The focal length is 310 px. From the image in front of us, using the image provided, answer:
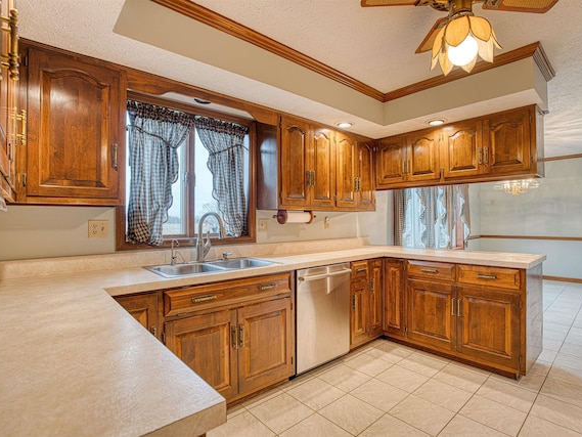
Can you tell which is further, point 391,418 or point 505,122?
point 505,122

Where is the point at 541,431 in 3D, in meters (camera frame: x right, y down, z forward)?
(1.47, 1.24, 1.79)

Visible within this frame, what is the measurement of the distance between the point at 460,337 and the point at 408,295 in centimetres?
55

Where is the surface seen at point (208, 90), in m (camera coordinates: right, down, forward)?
(-0.60, -0.92, 2.29)

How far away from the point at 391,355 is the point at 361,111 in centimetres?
227

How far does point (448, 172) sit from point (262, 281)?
2.10 meters

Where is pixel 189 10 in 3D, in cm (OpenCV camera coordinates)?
(-58, -119, 181)

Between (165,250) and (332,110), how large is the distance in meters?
1.78

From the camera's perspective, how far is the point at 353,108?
281 centimetres

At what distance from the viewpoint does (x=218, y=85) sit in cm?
221

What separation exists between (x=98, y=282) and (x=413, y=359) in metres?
2.54

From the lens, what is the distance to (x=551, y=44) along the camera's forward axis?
216cm

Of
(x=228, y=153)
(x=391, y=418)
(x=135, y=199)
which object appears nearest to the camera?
(x=391, y=418)

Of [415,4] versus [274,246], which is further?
[274,246]

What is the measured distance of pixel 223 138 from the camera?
9.18 ft

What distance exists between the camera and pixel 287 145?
110 inches

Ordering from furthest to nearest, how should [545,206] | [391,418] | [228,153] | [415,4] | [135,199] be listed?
1. [545,206]
2. [228,153]
3. [135,199]
4. [391,418]
5. [415,4]

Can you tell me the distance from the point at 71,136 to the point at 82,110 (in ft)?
0.55

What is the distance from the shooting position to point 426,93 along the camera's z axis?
2800 mm

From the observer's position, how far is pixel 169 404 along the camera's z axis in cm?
62

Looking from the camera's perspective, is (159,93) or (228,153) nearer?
(159,93)

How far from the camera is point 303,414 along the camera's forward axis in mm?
2000

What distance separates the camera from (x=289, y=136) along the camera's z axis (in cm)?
282
